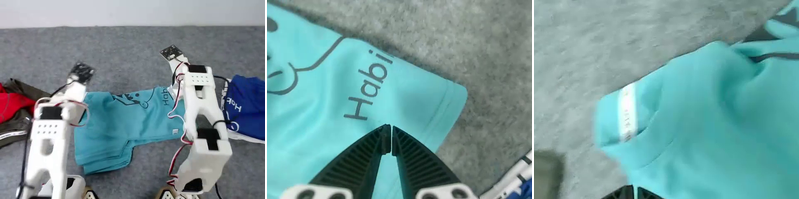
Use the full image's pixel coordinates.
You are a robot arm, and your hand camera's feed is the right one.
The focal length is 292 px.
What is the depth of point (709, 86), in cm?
19.3
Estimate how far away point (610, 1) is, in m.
0.231
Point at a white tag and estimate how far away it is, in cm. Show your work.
Pixel: (629, 114)
Opposite edges: (625, 86), (628, 139)
Size in pixels = sqrt((628 - 625)^2 + (139 - 86)^2) = 53 px
Real size ≈ 3.9 cm
Distance = focal length * real size / size in pixels = 292 * 3.9 / 53 = 21.5 cm
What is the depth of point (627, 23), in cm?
22.6
